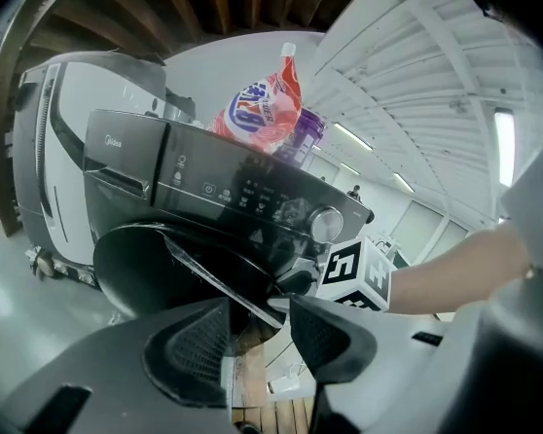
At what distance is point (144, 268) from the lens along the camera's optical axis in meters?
0.190

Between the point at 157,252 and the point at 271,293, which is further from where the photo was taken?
the point at 271,293

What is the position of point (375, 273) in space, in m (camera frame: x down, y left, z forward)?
(0.062, -0.118, 0.142)

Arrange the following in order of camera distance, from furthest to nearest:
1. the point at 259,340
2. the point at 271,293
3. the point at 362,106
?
the point at 362,106, the point at 259,340, the point at 271,293

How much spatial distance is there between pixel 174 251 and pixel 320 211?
0.234 metres

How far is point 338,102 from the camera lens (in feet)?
8.163

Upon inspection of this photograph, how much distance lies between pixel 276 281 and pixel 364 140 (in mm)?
4250

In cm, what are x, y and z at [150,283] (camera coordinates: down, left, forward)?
(12.1, 22.2, 20.3)

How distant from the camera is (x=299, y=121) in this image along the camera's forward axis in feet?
1.233

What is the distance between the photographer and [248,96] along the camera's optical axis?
0.742 feet

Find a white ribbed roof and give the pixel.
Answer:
[419, 83]

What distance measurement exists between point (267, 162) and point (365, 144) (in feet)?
13.706

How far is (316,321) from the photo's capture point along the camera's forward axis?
6.4 cm

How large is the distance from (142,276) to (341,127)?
400.3 centimetres

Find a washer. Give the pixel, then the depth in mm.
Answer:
(224, 181), 200 mm

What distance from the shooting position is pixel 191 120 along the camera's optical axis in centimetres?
103.1

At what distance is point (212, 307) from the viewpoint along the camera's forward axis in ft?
0.245

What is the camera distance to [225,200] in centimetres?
21.0

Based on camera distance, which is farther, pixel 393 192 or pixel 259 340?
pixel 393 192
